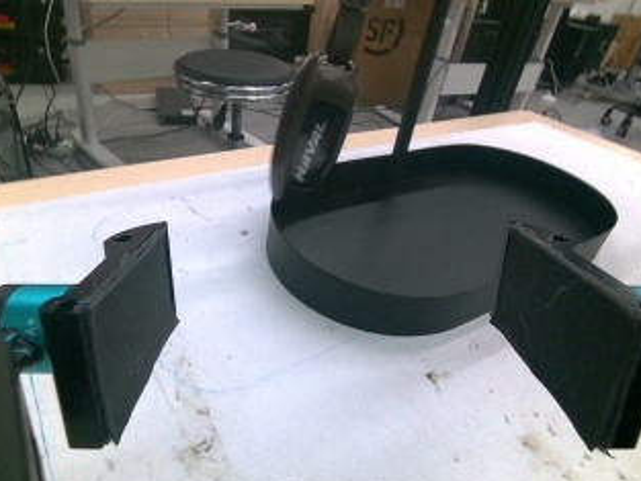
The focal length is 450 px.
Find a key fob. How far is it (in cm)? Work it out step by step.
Position in the image: (322, 93)
Endpoints: (282, 121), (343, 139)
Size in the image = sqrt((343 - 282)^2 + (139 - 121)^2) = 64 px
Physical size: about 3.8 cm
Depth = focal length * physical size / size in the image = 450 * 3.8 / 64 = 26.7 cm
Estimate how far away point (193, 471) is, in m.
0.176
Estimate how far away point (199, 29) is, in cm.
175.7
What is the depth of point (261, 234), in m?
0.317
